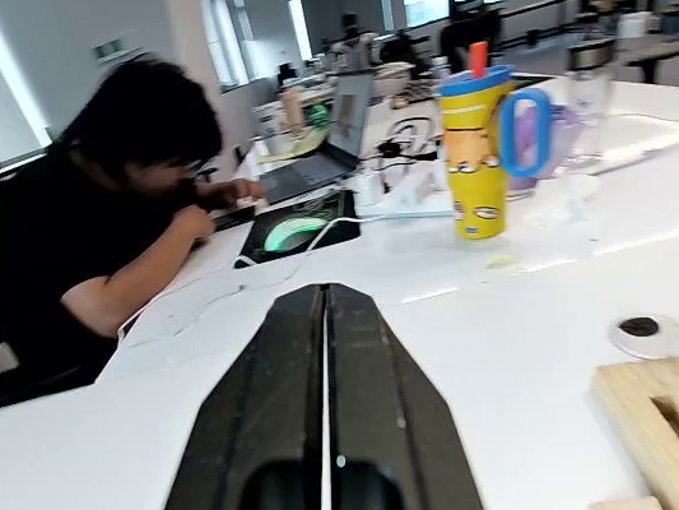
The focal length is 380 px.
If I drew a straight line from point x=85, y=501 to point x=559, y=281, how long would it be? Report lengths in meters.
0.513 m

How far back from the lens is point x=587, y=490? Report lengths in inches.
9.8 in

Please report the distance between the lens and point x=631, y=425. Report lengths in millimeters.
265 mm

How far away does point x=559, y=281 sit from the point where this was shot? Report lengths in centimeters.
43.5 cm

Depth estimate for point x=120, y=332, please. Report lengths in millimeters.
585 mm

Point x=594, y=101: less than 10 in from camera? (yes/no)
no

